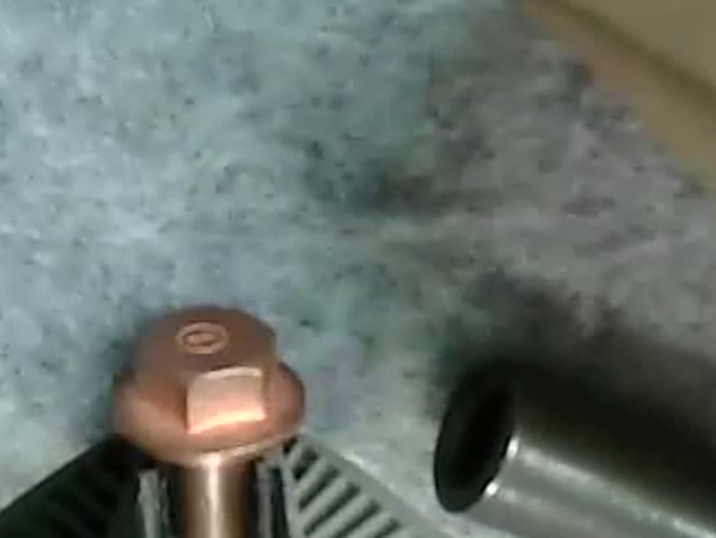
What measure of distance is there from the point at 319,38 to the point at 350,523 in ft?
0.164

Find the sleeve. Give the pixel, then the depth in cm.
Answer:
[610, 474], 11.2 cm

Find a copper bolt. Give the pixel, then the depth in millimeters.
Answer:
(212, 407), 106 millimeters

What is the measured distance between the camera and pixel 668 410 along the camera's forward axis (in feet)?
0.406

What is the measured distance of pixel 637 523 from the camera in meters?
0.114

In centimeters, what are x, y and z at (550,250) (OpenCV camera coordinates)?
(2.1, -0.2, 11.5)

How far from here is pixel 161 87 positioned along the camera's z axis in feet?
0.340

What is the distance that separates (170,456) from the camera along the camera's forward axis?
0.108 meters

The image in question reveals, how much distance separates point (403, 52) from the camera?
0.105 metres

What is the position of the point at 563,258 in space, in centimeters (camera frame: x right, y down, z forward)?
(2.2, -0.1, 11.5)

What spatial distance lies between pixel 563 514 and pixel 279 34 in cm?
6.0

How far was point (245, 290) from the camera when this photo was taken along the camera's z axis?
11.3cm

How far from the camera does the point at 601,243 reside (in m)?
0.115

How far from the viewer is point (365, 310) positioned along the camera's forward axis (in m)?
0.115

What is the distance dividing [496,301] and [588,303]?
0.033ft
